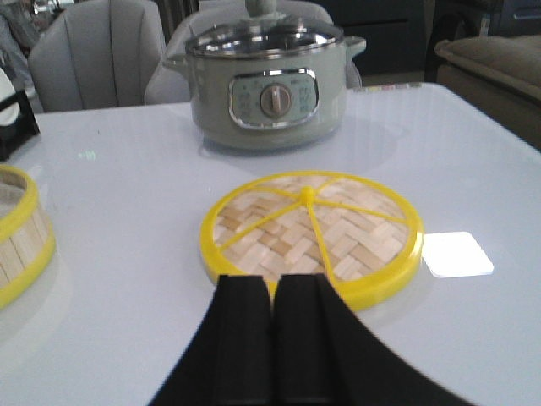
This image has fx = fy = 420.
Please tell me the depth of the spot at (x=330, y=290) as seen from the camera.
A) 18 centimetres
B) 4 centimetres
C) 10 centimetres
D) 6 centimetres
C) 10 centimetres
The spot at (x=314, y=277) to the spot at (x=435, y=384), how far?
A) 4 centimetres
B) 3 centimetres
A) 4 centimetres
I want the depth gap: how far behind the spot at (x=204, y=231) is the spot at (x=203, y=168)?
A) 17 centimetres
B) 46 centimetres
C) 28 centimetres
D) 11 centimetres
A) 17 centimetres
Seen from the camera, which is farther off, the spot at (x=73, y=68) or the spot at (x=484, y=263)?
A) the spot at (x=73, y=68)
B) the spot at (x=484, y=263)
A) the spot at (x=73, y=68)
